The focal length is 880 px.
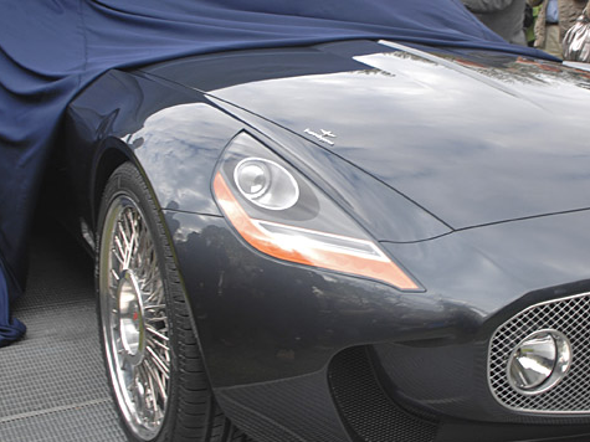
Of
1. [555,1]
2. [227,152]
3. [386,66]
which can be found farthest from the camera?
[555,1]

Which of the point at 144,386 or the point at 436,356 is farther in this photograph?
the point at 144,386

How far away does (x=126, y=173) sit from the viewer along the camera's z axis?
2.25 metres

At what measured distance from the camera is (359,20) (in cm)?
314

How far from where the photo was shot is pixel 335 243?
68.3 inches

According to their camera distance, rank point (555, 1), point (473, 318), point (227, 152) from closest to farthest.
point (473, 318)
point (227, 152)
point (555, 1)

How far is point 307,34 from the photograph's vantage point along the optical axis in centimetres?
289

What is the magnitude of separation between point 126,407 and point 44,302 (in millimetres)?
1141

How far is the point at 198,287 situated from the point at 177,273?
0.11 meters

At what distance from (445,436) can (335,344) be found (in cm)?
31

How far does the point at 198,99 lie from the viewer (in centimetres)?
223

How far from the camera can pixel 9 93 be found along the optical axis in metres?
2.99

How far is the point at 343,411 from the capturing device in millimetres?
1759

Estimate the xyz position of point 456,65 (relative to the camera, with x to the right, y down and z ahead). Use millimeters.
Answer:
(487, -471, 2611)

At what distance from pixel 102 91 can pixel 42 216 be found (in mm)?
821

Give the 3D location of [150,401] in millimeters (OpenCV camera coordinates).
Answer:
(-350, 443, 2252)

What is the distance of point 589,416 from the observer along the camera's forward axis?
1.76m

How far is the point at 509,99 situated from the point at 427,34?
89cm

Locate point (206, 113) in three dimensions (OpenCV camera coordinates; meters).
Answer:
(-0.21, -0.26, 2.14)

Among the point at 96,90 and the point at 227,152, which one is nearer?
the point at 227,152

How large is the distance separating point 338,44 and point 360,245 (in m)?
1.29

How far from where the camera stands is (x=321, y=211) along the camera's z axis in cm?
180

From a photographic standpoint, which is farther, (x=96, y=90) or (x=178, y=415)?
(x=96, y=90)
